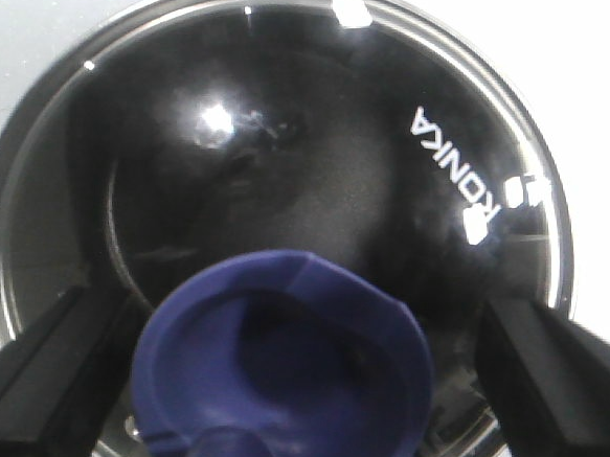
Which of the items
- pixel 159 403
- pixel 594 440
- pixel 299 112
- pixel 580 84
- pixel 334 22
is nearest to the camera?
pixel 594 440

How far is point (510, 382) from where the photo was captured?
0.323 feet

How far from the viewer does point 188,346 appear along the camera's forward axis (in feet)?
0.33

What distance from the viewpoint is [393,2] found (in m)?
0.13

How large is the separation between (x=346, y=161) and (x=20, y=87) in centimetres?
13.4

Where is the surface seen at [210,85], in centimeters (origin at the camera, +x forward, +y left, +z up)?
(18.7, 3.4, 5.2)

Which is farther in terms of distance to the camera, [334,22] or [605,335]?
[605,335]

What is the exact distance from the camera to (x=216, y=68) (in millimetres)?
176

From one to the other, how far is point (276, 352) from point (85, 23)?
16.2 cm

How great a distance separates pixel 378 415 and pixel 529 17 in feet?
0.61

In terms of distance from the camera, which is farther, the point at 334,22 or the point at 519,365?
the point at 334,22

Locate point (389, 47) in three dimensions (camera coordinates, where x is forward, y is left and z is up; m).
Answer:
(0.141, -0.023, 0.050)

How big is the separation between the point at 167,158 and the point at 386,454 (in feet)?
0.47

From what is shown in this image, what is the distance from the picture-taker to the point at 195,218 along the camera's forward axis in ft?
0.72

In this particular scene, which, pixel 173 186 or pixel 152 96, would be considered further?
pixel 173 186

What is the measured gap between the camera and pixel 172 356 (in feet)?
0.33

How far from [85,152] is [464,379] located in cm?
14.6

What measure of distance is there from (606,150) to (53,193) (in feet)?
0.75

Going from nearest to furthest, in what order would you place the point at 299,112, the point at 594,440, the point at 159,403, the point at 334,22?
the point at 594,440, the point at 159,403, the point at 334,22, the point at 299,112

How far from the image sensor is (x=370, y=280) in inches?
8.69

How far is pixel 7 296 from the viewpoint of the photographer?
0.15 metres

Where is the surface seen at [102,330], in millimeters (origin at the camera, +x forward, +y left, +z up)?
(98, 38, -19)

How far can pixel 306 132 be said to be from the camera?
207 millimetres
